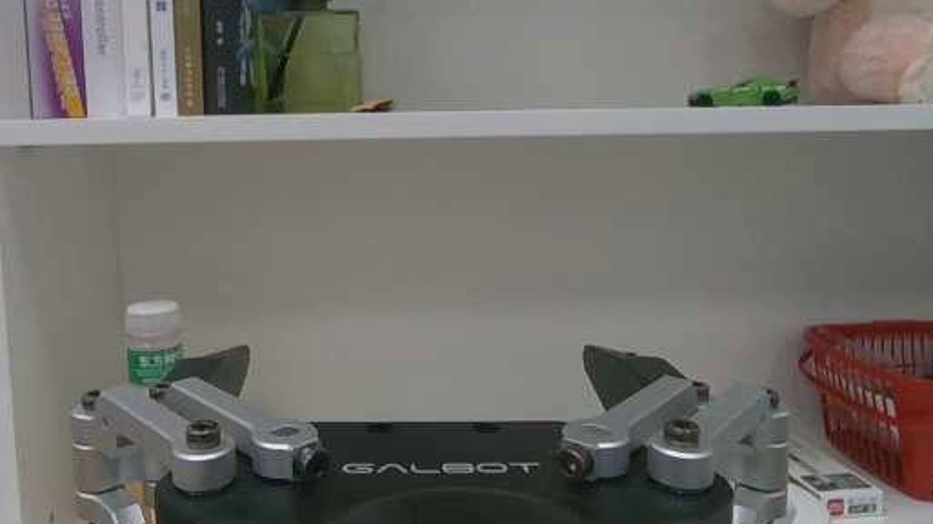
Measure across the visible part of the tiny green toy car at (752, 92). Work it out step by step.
True size ≈ 7.4 cm
Edge pixels: (695, 92), (797, 92)
Apparent size = 797 - 695 = 102 px
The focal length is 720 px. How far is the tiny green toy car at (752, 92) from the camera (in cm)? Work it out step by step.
Distance from the camera = focal length × true size / apparent size = 720 × 7.4 / 102 = 52.2 cm
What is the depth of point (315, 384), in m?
0.76
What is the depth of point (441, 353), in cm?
76.0
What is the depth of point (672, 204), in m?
0.75
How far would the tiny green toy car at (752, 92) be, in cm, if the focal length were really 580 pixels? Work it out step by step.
Distance from the camera = focal length × true size / apparent size = 580 × 7.4 / 102 = 42.1 cm
